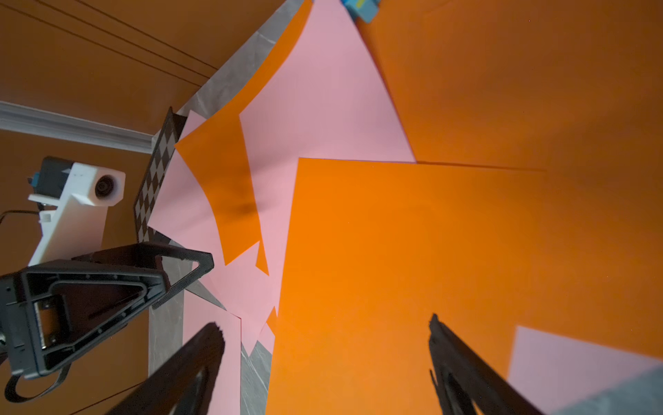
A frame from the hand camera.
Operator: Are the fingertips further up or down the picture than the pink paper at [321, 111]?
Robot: Down.
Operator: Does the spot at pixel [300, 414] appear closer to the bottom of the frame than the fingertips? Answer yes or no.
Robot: Yes.
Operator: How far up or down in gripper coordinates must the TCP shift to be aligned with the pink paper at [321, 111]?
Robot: Up 5.7cm.
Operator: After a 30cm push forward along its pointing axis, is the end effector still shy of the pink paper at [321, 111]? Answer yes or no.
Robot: No.
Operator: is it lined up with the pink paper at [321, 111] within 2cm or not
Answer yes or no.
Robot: No.
